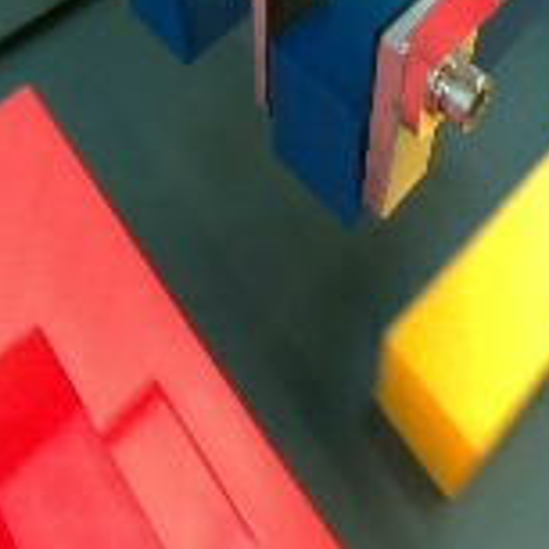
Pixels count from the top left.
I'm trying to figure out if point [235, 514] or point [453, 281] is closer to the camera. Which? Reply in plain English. Point [235, 514], I think.
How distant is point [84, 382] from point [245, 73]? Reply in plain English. It comes to 6.1 inches.
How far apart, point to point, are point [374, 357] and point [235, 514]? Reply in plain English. Somewhere around 3.3 inches.
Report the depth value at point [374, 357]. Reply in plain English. 8.2 inches.
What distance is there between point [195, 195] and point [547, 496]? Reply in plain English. The distance is about 6.2 inches.
